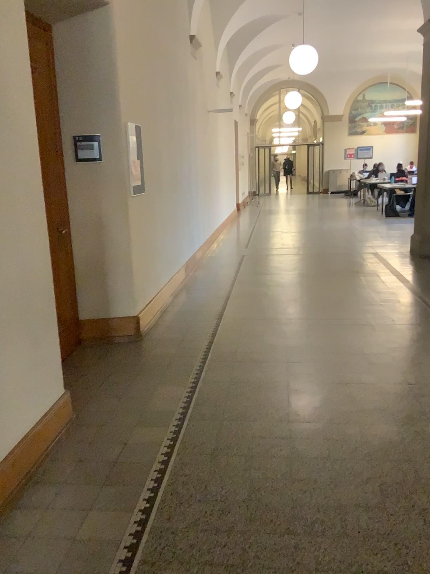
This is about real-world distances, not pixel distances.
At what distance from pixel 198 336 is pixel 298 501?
253 centimetres

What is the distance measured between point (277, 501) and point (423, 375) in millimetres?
1831

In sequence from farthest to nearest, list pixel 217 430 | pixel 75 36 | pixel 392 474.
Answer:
pixel 75 36, pixel 217 430, pixel 392 474

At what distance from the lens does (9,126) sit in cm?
259

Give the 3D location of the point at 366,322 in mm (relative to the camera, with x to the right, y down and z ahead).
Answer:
(1353, 321, 4989)

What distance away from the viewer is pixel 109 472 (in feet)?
9.00

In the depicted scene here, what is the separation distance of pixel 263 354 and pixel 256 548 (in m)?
2.25

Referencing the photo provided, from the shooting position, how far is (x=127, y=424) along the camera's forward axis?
3244 millimetres

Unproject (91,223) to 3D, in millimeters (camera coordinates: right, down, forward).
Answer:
(-1027, -528, 4629)

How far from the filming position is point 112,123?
4.50 metres

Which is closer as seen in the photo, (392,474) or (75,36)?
(392,474)

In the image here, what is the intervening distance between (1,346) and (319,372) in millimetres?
2275

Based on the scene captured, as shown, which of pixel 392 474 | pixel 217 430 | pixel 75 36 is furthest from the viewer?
pixel 75 36

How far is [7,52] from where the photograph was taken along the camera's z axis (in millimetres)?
2571

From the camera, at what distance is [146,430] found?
3.18 metres

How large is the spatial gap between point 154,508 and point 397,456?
4.12ft

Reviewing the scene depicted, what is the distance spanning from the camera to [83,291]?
4.70 m

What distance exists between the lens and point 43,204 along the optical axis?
4333mm

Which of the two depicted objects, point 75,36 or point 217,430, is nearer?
point 217,430

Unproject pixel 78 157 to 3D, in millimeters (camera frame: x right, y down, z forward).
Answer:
(-1103, -1041, 4503)

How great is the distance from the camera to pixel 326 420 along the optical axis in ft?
10.6

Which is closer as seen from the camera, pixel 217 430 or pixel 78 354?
pixel 217 430

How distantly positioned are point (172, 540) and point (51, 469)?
0.85 m
